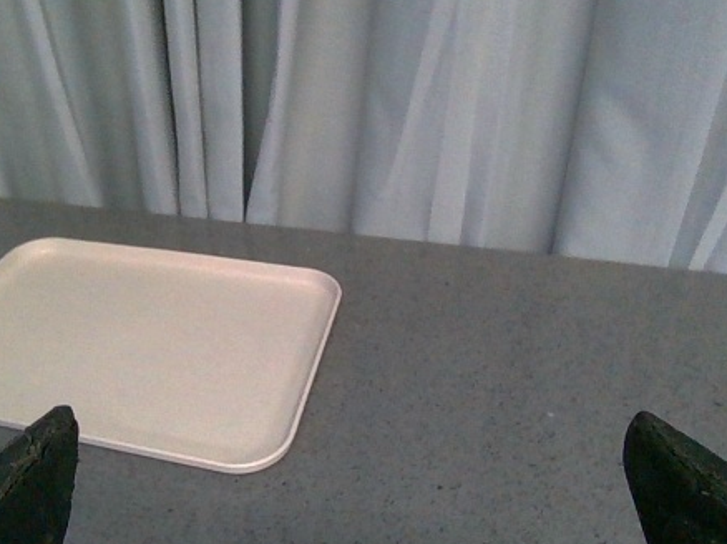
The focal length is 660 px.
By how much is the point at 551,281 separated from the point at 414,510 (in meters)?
0.291

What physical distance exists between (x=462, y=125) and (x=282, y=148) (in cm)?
17.0

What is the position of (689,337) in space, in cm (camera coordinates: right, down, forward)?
(25.1, 5.1, 53.6)

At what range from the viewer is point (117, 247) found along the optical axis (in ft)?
1.979

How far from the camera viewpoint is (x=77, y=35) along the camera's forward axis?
2.005 feet

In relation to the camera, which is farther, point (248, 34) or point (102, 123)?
point (102, 123)

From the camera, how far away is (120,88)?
627mm

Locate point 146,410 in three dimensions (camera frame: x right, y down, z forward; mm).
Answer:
(-146, 93, 431)

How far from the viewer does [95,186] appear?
2.264 feet

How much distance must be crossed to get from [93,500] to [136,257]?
27.7cm

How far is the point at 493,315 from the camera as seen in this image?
552 mm

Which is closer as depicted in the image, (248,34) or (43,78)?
(248,34)

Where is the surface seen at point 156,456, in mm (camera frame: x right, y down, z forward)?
(-128, 114, 396)

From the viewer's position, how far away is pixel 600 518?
0.384 meters

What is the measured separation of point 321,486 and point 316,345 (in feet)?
0.436

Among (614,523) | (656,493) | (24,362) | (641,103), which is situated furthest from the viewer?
(641,103)

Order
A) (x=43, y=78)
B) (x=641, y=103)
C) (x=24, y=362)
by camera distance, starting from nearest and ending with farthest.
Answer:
(x=24, y=362) < (x=641, y=103) < (x=43, y=78)

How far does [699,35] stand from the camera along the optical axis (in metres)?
0.487

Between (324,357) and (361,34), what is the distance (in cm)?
27.6

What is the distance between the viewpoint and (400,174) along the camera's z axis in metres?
0.604

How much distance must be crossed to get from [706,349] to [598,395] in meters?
0.113

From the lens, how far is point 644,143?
21.49 inches
